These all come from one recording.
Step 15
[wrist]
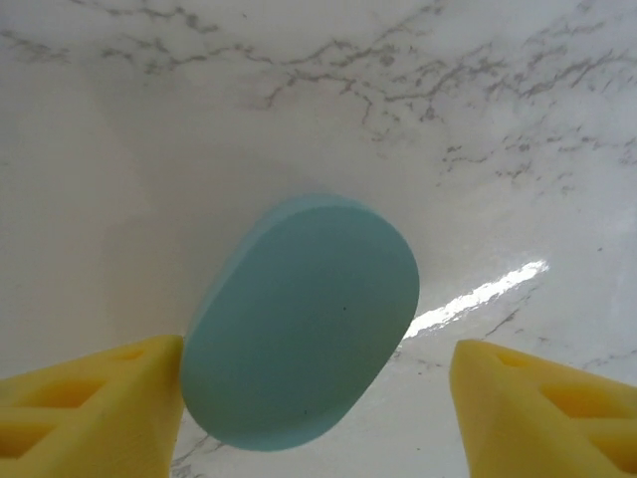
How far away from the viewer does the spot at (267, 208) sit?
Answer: 0.098 m
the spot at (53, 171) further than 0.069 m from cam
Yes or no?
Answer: yes
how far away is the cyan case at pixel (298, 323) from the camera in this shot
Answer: 0.080 m
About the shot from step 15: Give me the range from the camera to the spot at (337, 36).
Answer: 0.090 m
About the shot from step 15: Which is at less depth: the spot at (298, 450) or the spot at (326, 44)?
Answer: the spot at (326, 44)
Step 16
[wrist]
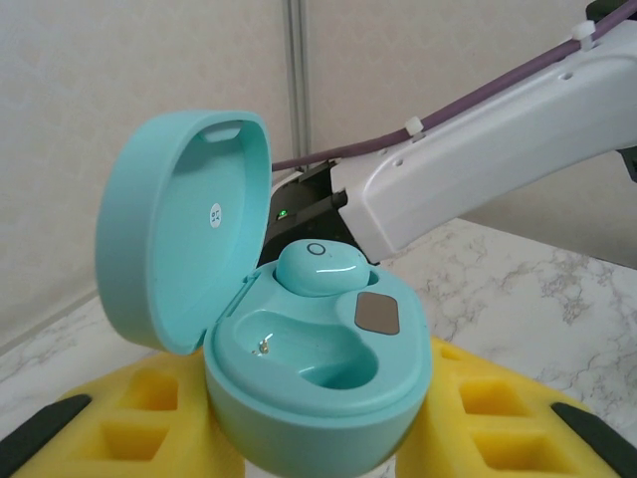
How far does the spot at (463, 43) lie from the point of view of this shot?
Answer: 0.665 m
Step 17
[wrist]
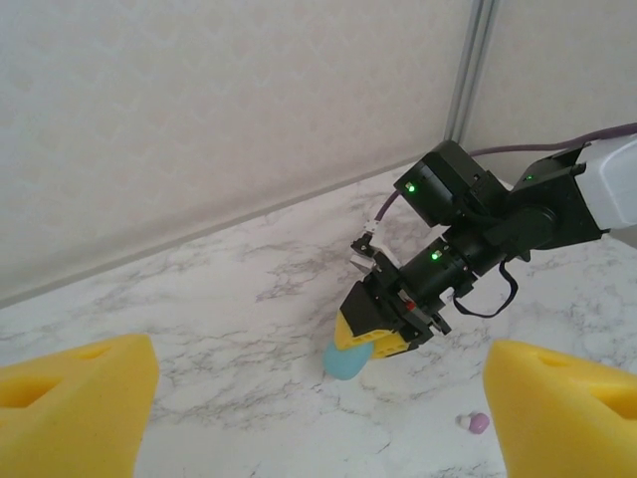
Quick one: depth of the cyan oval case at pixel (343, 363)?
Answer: 0.398 m
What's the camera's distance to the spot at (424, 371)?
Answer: 0.442 m
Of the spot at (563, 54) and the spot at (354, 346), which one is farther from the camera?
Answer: the spot at (563, 54)
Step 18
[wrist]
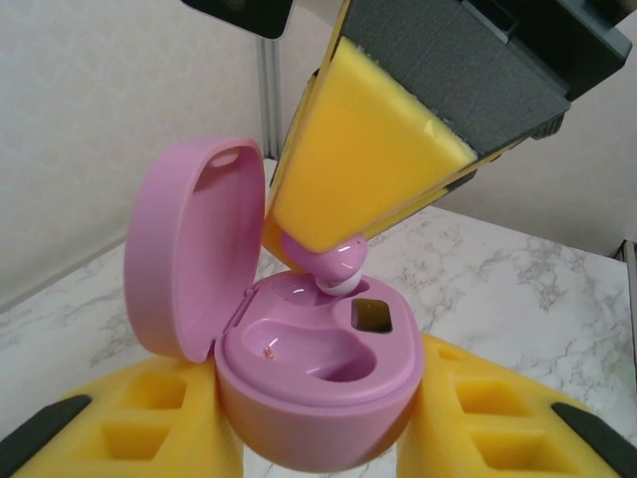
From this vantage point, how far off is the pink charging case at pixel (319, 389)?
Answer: 0.068 m
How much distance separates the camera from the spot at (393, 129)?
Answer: 0.072 m
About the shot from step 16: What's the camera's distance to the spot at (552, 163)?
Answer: 0.215 m
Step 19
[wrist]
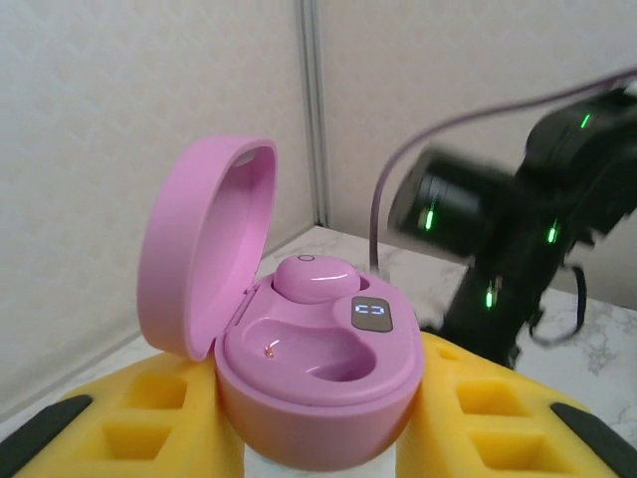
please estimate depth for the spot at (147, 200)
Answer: 0.633 m
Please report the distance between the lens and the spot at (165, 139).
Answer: 0.633 m
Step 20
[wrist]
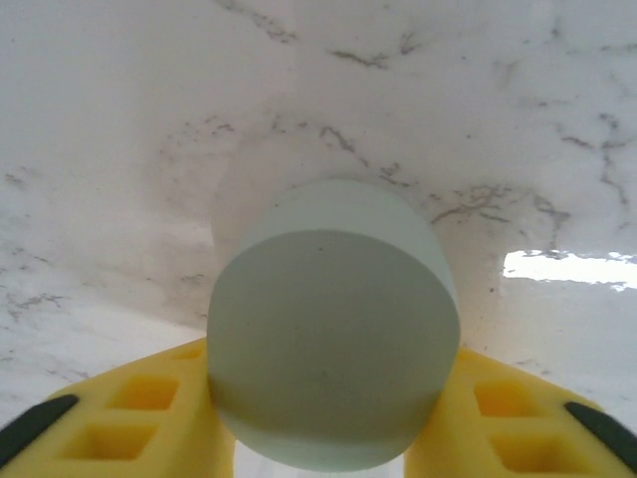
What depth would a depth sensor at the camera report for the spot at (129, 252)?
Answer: 0.090 m
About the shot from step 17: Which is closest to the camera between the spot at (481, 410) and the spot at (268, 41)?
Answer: the spot at (481, 410)
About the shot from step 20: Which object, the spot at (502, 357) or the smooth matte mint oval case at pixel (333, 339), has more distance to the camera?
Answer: the spot at (502, 357)
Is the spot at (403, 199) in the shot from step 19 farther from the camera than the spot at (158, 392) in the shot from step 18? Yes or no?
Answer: yes
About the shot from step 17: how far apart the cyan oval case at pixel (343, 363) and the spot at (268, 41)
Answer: 0.441 m
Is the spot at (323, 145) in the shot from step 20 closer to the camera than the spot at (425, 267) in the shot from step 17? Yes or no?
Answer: yes
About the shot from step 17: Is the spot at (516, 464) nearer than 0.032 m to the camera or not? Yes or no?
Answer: no
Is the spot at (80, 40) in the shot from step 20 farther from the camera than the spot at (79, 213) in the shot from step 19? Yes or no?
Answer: no
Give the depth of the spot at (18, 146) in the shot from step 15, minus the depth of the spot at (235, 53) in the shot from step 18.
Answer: -0.674 m
